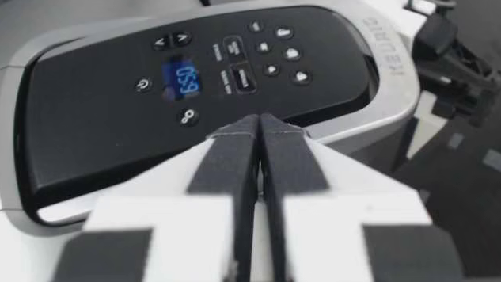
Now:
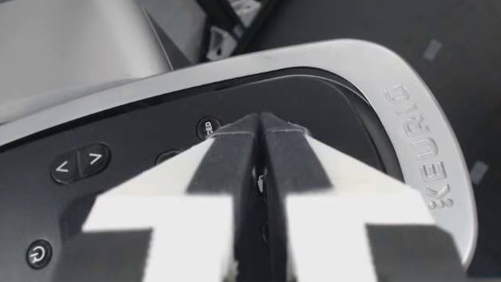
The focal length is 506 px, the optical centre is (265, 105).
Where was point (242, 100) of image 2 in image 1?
[276, 16]
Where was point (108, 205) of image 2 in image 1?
on the gripper
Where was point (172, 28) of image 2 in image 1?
hidden
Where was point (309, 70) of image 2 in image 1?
[316, 7]
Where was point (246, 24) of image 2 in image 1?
hidden
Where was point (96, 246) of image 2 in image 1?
on the gripper
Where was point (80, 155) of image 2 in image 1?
[171, 37]
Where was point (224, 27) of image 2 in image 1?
hidden
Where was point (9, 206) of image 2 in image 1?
[119, 64]
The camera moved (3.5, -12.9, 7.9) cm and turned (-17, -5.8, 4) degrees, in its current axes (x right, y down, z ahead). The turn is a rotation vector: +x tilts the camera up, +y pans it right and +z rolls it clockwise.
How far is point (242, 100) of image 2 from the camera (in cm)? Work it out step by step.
In image 1: (276, 16)
Lens distortion: small
With the camera's turn undone = (276, 16) rotated by (17, 5.8, -4) degrees = (319, -156)
Shift in y = -156 - 100 = -256 px
Pixels from centre = -156 - 105 = -261 px
Depth = (focal length × move down - pixels from centre × move ahead) / shift = (506 × (-12.9) - (-261) × 7.9) / (-256) = (-6527.4 - (-2061.9)) / (-256) = -4465.5 / (-256) = 17.4 cm
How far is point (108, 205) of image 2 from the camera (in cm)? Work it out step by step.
In image 1: it moves with the camera, so can't triangulate
Depth by eye ≈ 6.7 cm
